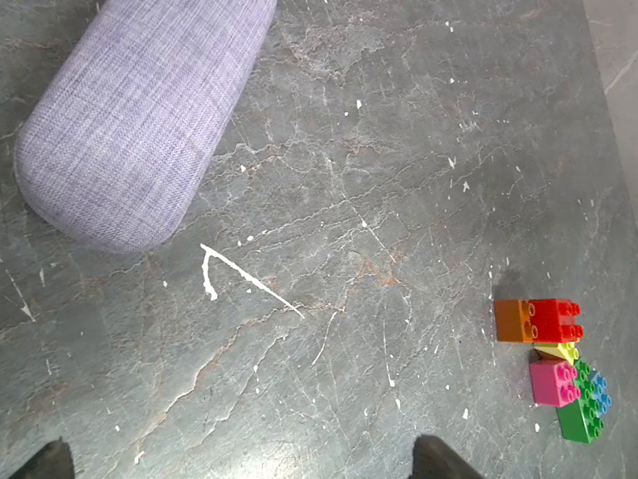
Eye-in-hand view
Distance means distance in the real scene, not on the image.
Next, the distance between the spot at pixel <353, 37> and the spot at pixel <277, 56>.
About 0.077 m.

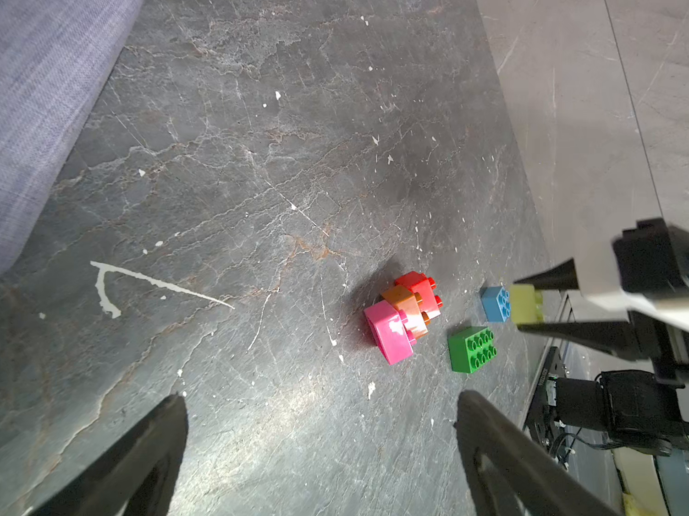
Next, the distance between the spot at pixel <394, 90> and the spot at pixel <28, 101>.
About 0.312 m.

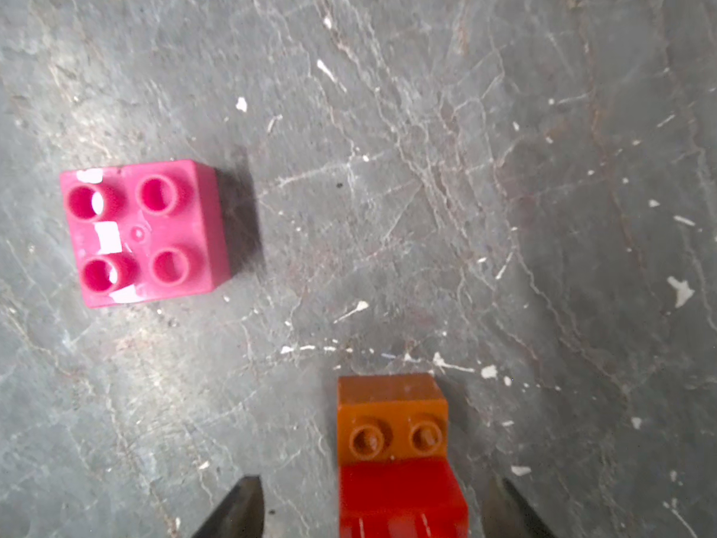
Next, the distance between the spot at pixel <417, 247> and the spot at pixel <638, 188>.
About 0.076 m.

